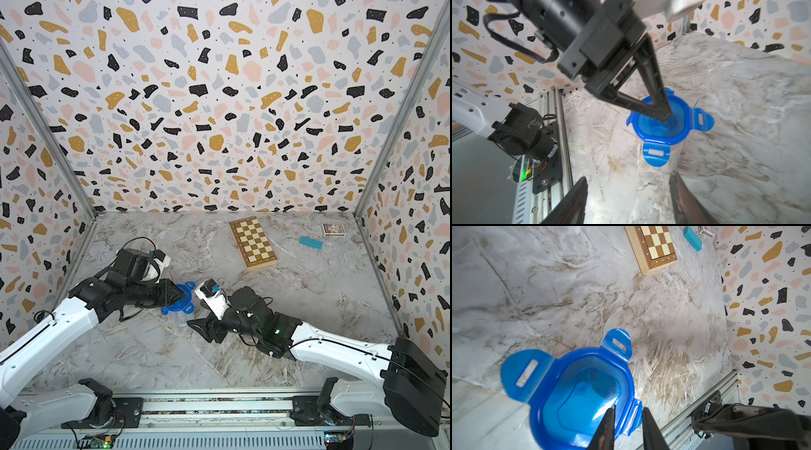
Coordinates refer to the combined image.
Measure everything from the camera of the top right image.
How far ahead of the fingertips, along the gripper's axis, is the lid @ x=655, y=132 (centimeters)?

Roughly 7.7 centimeters.

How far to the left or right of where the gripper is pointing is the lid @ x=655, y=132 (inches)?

Best guess: 1.4 inches to the right.

